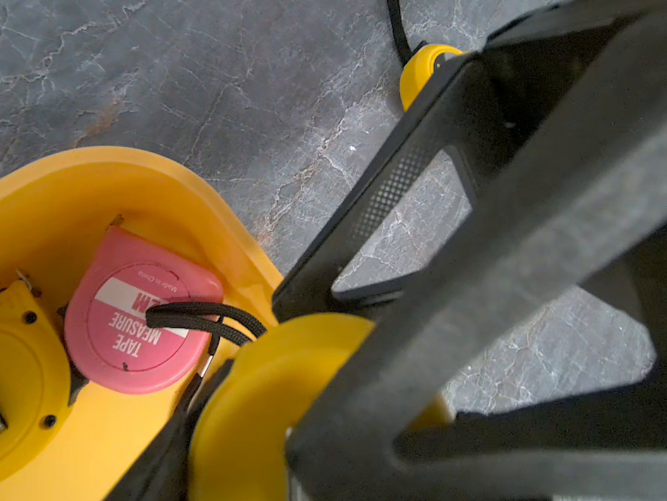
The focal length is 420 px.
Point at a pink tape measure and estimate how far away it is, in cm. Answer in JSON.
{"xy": [128, 357], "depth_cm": 17.5}
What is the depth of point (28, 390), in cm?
15.7
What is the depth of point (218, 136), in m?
0.23
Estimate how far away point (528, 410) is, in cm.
6.6
